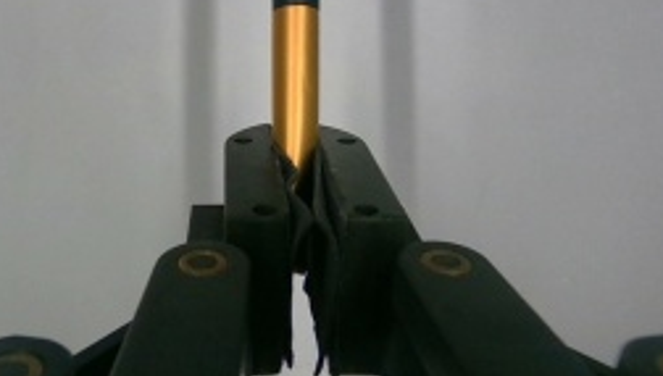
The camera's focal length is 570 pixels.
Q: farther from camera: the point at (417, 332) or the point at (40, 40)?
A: The point at (40, 40).
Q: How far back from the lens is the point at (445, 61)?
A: 6.4 inches.
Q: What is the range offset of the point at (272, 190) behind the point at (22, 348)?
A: 1.2 inches.
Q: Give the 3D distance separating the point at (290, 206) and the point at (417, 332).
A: 1.2 inches.
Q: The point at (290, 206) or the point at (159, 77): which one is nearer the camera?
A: The point at (290, 206).
